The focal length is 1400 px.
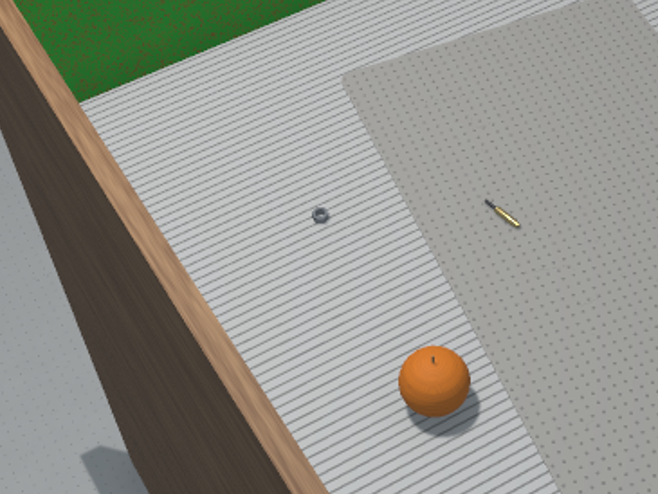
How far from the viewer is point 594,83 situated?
1.615 metres

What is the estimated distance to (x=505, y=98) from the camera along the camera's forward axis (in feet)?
5.293

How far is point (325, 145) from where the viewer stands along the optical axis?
1.593 meters

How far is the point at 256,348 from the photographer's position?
1.418 metres

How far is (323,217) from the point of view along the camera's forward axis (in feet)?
4.960

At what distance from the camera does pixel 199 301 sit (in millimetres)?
983

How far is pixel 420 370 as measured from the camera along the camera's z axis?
51.41 inches

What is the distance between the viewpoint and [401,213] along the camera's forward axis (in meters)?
1.516
